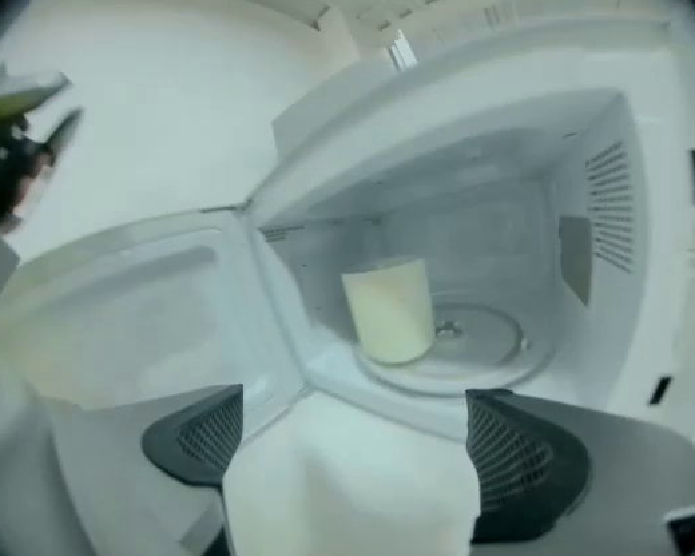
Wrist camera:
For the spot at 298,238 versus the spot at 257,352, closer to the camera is the spot at 257,352.
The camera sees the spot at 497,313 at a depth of 11 inches.
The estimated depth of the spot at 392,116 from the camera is 4 inches.
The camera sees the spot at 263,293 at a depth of 9 inches.
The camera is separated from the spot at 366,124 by 4 inches.
